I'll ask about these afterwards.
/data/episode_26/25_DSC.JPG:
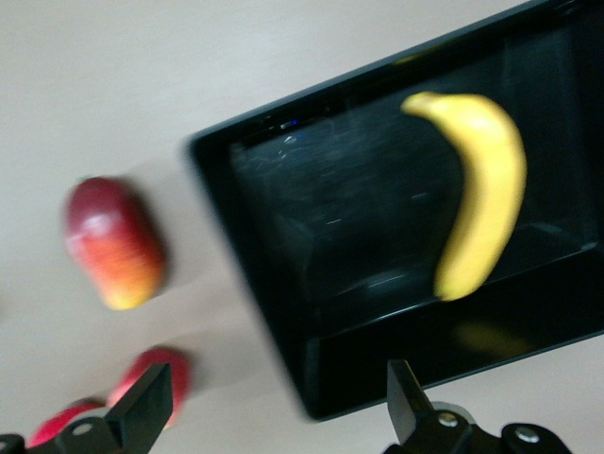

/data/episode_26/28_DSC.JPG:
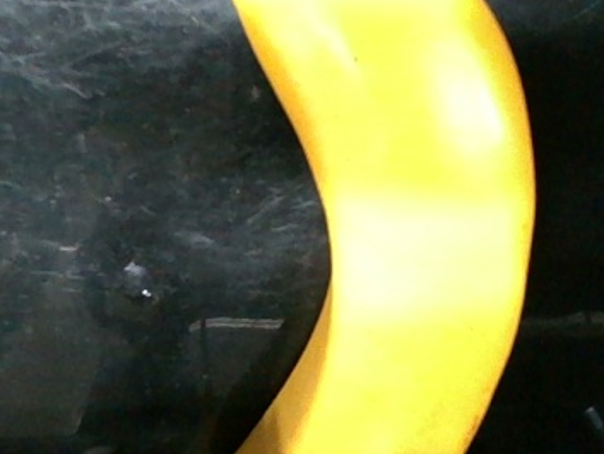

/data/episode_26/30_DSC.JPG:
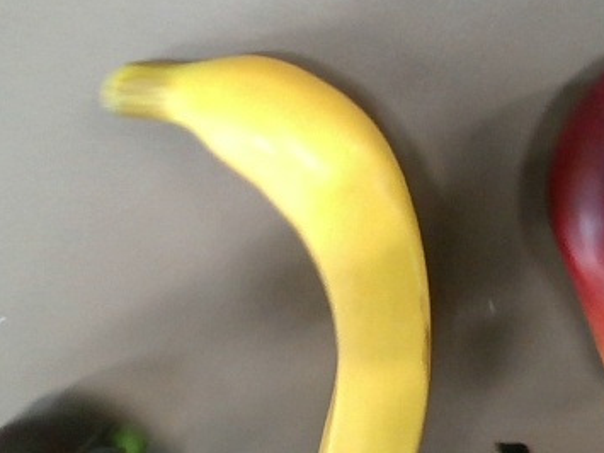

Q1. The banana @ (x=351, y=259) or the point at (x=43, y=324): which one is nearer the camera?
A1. The banana @ (x=351, y=259) is closer to the camera.

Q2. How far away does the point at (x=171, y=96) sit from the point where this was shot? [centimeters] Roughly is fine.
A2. Looks like 20 centimeters.

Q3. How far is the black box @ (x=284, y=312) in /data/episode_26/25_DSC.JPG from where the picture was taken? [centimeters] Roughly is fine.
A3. Estimated at 33 centimeters.

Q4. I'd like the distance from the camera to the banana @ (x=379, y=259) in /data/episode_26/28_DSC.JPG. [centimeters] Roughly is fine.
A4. Looks like 11 centimeters.

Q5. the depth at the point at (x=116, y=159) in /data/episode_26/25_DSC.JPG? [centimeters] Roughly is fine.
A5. I'd say 33 centimeters.

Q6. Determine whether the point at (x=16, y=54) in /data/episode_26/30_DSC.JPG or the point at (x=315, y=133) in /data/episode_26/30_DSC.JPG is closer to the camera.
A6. The point at (x=315, y=133) in /data/episode_26/30_DSC.JPG.

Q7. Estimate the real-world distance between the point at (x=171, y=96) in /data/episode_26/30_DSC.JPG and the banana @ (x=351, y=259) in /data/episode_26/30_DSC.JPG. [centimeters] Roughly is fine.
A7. I'd say 7 centimeters.

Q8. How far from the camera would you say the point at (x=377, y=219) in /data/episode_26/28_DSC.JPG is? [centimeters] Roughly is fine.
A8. The point at (x=377, y=219) in /data/episode_26/28_DSC.JPG sits about 11 centimeters away.

